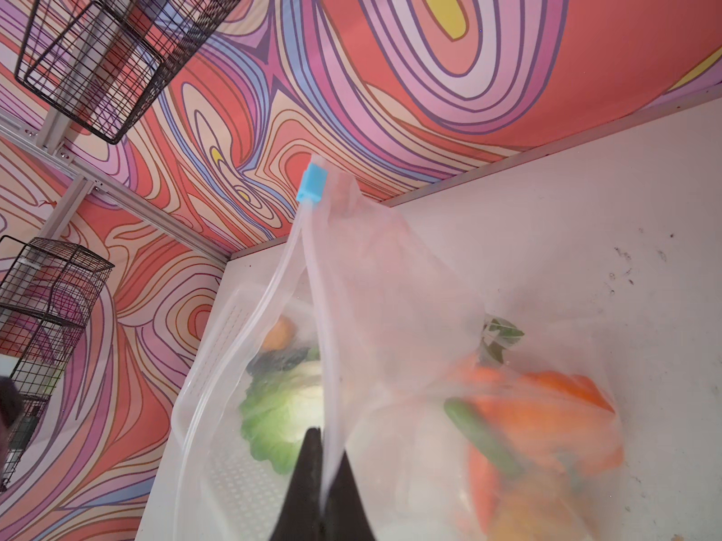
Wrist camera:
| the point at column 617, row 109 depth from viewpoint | 0.427 m |
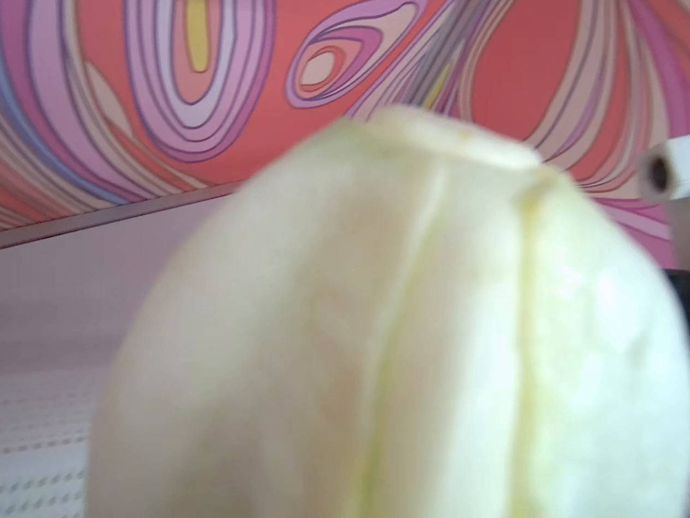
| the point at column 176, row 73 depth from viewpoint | 0.445 m |
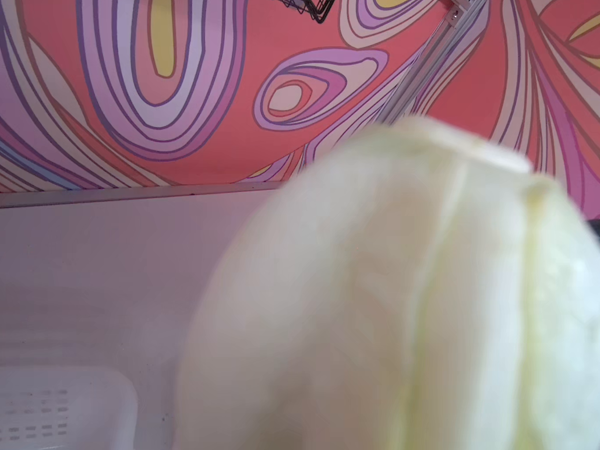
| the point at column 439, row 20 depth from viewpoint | 0.549 m |
